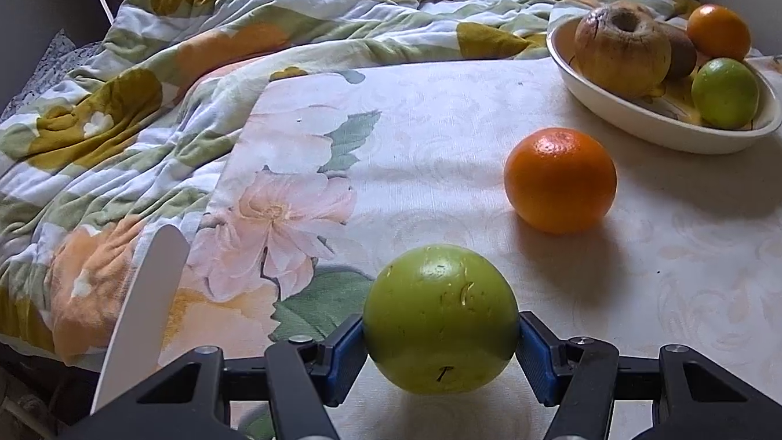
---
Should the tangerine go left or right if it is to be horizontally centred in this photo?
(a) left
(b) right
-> a
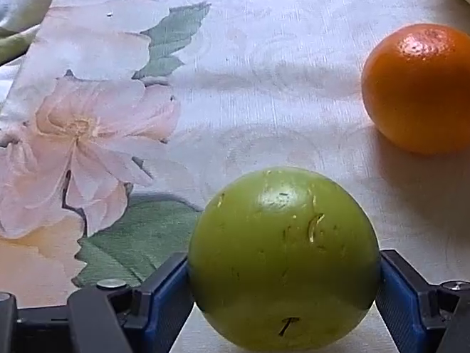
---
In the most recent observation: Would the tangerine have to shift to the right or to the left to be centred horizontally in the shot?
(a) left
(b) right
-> a
